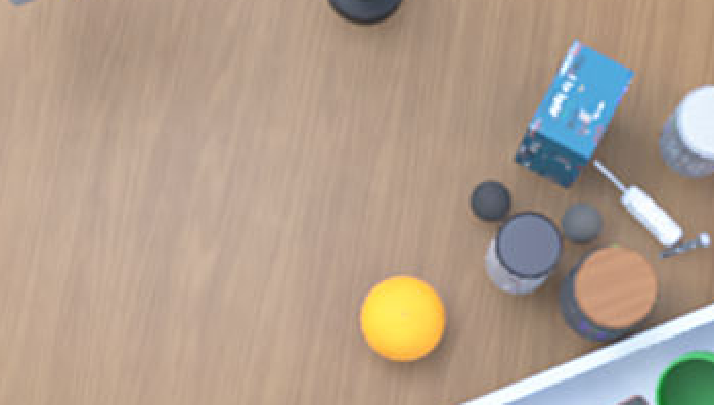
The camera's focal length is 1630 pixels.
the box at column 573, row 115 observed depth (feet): 5.0
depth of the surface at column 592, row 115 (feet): 5.0
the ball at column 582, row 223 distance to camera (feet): 5.4
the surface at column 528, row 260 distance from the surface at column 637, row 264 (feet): 0.3
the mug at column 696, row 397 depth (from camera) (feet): 5.2
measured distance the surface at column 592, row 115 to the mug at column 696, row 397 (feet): 1.0
